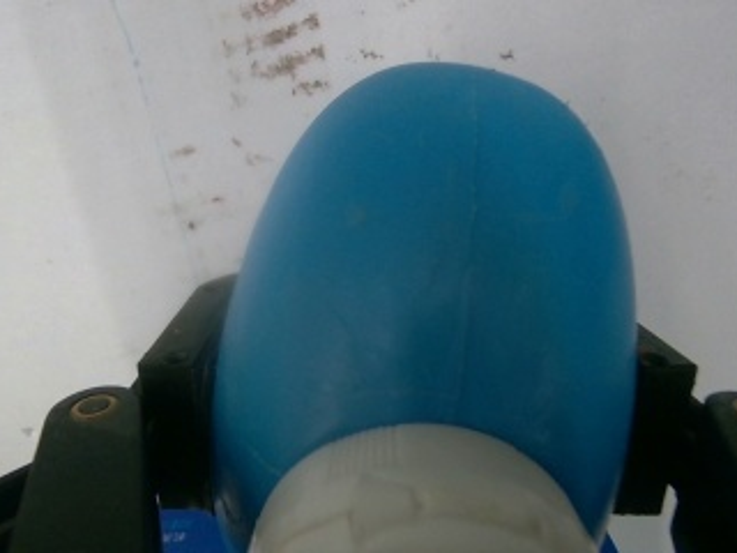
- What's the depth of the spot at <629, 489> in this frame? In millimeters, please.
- 84 mm
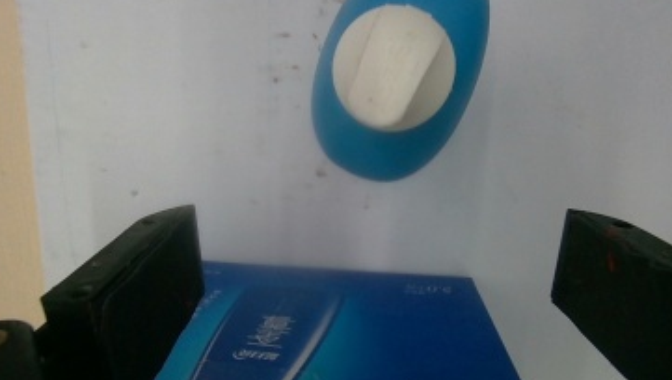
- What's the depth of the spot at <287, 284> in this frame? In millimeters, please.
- 298 mm
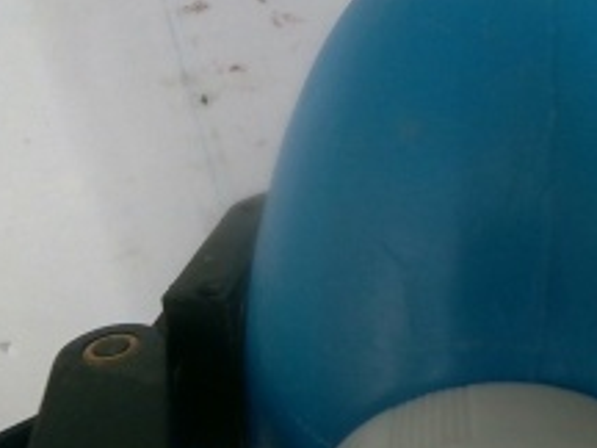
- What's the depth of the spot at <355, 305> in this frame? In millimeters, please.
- 68 mm
